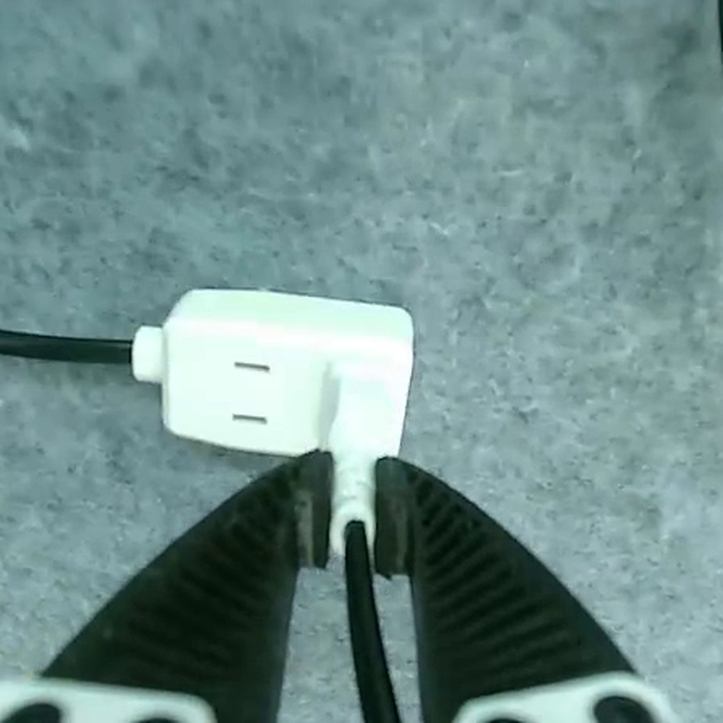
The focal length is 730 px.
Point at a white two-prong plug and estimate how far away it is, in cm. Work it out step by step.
Location: (367, 399)
Endpoints: (187, 294), (398, 454)
Size in the image = sqrt((398 - 187)**2 + (454 - 294)**2) = 265 px
Physical size ~ 5.2 cm
Distance = focal length * physical size / size in the image = 730 * 5.2 / 265 = 14.3 cm
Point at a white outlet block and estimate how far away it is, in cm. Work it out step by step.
Location: (271, 375)
Endpoints: (133, 358), (409, 387)
Size in the image = sqrt((409 - 133)**2 + (387 - 358)**2) = 278 px
Physical size ~ 5.6 cm
Distance = focal length * physical size / size in the image = 730 * 5.6 / 278 = 14.7 cm
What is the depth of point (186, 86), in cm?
13.3
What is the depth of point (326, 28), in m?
0.13
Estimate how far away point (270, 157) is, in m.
0.14
